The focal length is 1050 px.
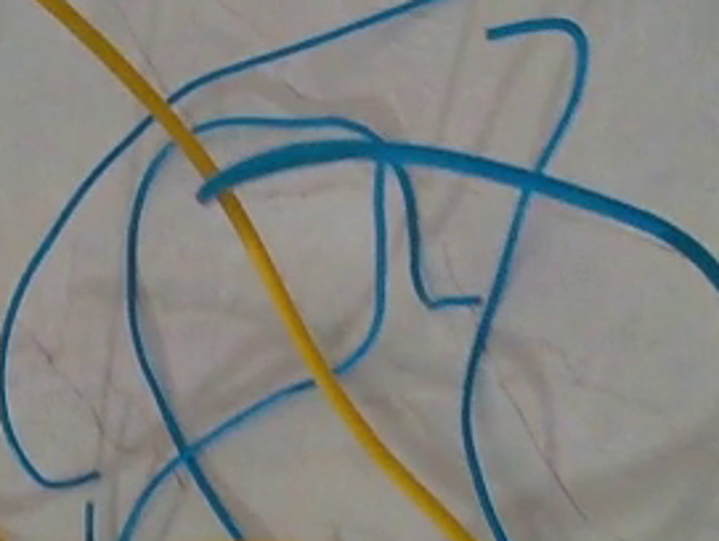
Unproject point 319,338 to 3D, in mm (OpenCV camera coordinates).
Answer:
(-9, 14, 221)

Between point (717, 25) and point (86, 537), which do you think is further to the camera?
point (86, 537)

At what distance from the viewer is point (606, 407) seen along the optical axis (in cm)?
19.3

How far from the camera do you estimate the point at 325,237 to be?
22.5 centimetres

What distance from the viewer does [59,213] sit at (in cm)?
26.0

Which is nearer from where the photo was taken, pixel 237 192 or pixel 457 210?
pixel 457 210

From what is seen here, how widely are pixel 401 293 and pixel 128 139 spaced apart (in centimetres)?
8.5

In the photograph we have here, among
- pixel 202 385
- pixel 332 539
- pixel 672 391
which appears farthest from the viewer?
pixel 202 385

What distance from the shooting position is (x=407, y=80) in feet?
0.738

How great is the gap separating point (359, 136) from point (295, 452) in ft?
0.225

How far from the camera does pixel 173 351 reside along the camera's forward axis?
23.6cm

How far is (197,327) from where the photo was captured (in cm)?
23.5

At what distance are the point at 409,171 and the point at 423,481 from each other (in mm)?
64

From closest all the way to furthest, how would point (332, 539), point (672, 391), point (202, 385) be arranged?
1. point (672, 391)
2. point (332, 539)
3. point (202, 385)

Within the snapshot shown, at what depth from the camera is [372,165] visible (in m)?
0.224

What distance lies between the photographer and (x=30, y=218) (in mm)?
264

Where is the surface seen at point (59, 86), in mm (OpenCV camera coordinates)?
(-79, -48, 269)

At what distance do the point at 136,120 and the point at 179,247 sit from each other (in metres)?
0.037

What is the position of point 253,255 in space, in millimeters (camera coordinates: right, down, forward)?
(-24, -3, 229)

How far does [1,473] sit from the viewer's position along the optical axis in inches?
9.89

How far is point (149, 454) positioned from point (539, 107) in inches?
4.45

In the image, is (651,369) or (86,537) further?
(86,537)
